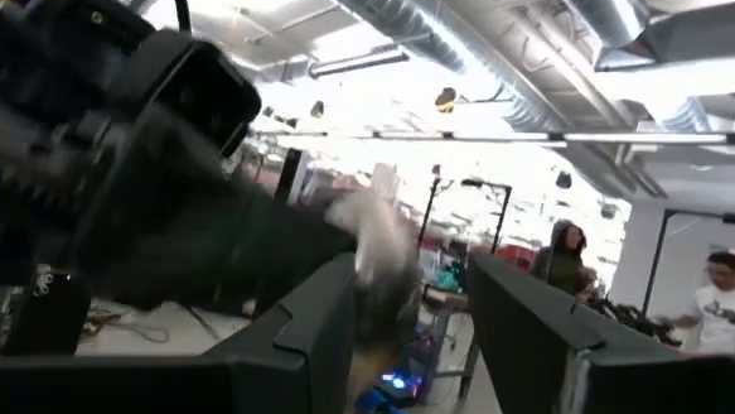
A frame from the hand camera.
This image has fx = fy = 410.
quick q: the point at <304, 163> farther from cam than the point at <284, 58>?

Nope.

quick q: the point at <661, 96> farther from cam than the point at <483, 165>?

Nope.

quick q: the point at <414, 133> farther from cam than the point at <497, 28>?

Yep.

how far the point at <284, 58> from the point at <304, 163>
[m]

2.86 meters.

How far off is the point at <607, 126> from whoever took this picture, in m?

4.08 meters.

